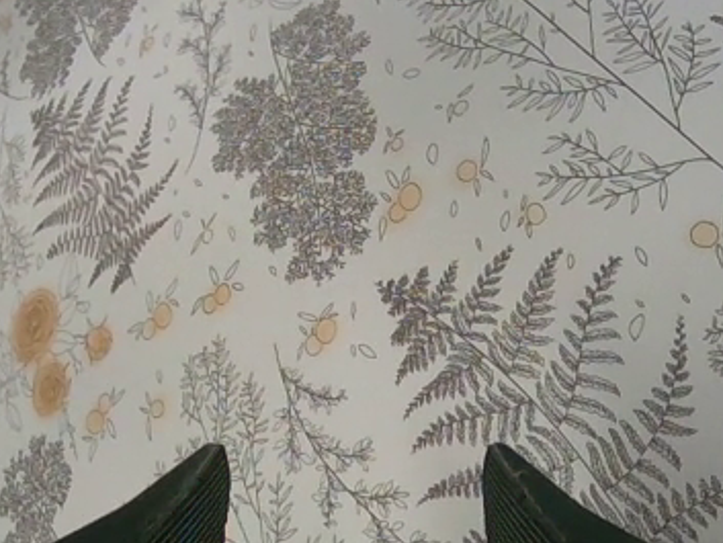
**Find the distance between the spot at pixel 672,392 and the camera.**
Around 23 cm

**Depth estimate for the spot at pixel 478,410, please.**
Around 26 cm

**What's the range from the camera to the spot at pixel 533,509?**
Around 11 cm

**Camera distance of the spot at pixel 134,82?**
Around 43 cm

